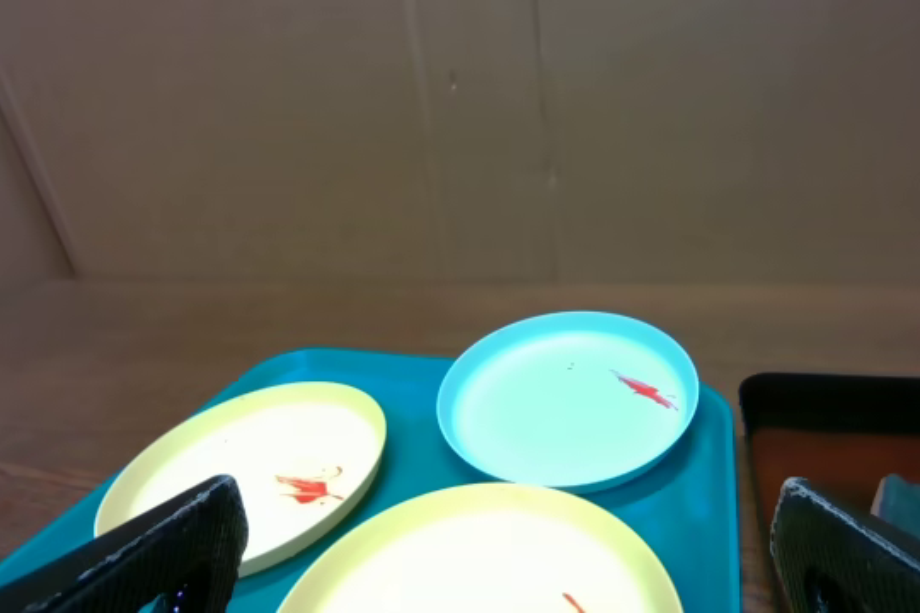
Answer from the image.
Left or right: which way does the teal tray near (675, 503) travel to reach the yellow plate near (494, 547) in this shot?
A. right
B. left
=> B.
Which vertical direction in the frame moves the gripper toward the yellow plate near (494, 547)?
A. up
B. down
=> B.
